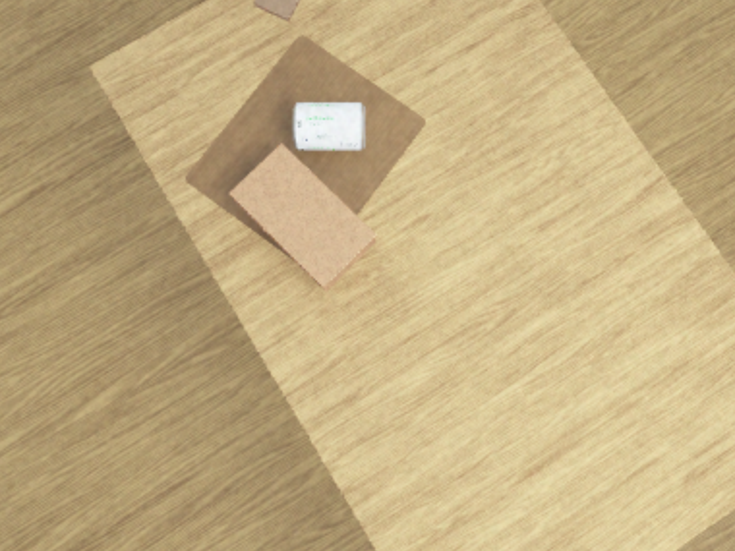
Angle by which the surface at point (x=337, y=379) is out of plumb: 90 degrees
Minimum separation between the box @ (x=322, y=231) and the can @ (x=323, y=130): 1.4 centimetres
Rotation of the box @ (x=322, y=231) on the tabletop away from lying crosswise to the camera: 45 degrees
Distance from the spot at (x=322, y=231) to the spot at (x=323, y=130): 15.7 centimetres
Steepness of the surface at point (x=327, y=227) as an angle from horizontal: 0 degrees
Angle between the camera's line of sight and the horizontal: 82 degrees
